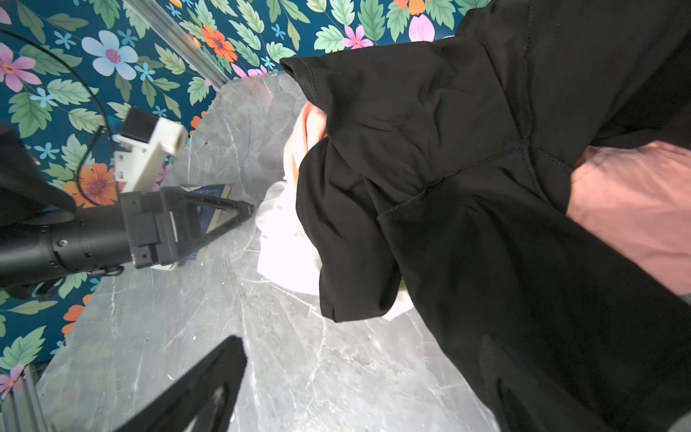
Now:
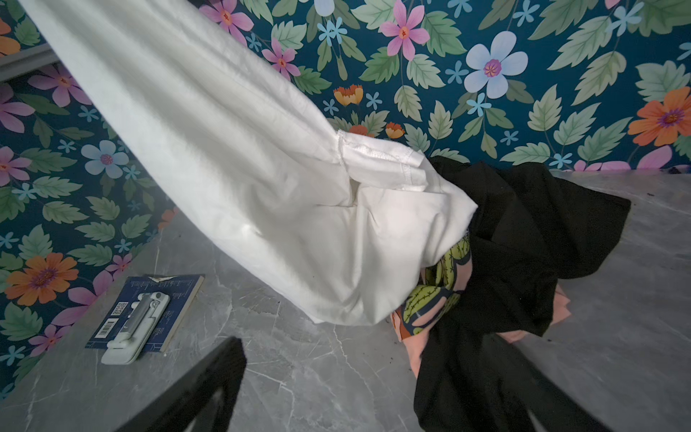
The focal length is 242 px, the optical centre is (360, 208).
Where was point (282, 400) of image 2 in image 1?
[312, 325]
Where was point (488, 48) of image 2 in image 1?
out of view
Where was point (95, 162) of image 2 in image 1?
[102, 59]
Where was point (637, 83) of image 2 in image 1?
out of view
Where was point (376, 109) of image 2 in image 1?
out of view
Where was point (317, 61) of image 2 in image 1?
out of view
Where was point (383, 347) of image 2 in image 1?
hidden
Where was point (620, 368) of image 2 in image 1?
out of view
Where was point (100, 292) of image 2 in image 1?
hidden
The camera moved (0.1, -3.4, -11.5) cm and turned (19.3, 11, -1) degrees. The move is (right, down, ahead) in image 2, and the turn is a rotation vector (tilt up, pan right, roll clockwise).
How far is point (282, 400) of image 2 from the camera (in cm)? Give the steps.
Same point in image 1: (312, 325)
Lens distortion: small, but non-square pixels can throw off triangulation
Depth by eye ≈ 31.2 cm
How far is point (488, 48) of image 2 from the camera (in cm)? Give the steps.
Same point in image 1: out of view, so can't triangulate
Depth by eye ≈ 36.2 cm
